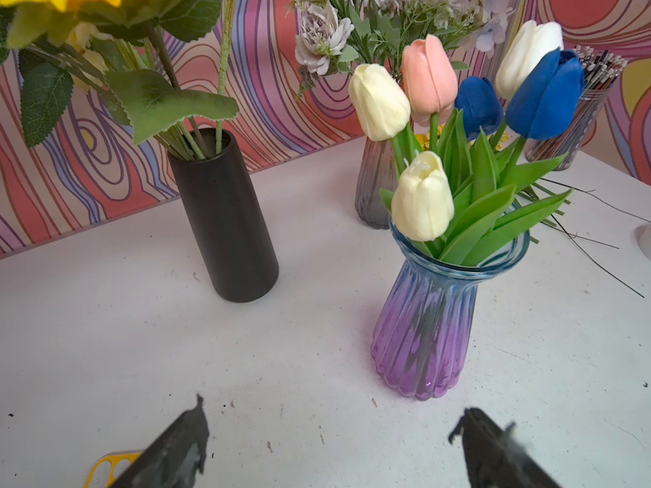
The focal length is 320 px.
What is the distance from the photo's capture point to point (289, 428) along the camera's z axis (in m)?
0.349

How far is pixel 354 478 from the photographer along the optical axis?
12.47 inches

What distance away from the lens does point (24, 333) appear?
0.446 metres

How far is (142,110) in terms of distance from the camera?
154 millimetres

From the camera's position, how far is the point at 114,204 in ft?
2.008

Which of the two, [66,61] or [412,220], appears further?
[66,61]

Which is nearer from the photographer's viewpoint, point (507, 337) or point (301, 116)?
point (507, 337)

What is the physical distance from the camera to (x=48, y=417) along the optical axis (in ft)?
1.214

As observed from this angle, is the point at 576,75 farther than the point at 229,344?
No

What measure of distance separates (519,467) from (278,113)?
27.02 inches

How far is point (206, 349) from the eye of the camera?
16.41 inches

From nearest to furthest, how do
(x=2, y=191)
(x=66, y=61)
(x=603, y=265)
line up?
(x=66, y=61) → (x=603, y=265) → (x=2, y=191)

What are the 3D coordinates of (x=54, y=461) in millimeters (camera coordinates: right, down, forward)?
(-286, 215, 340)

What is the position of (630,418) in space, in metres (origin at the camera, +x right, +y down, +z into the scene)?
(0.328, 0.176, 0.339)

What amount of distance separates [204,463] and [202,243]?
8.73 inches

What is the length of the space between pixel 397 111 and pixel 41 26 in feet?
0.552

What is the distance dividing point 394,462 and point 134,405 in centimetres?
29.8

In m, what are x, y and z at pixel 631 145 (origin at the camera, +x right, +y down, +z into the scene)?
(0.625, -0.189, 0.649)

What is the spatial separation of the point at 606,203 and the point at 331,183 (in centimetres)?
48.0

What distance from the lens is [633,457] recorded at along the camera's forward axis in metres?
0.316

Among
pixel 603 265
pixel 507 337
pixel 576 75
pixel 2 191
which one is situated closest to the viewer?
pixel 576 75

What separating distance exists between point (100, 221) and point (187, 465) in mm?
664

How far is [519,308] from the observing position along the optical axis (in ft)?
1.421
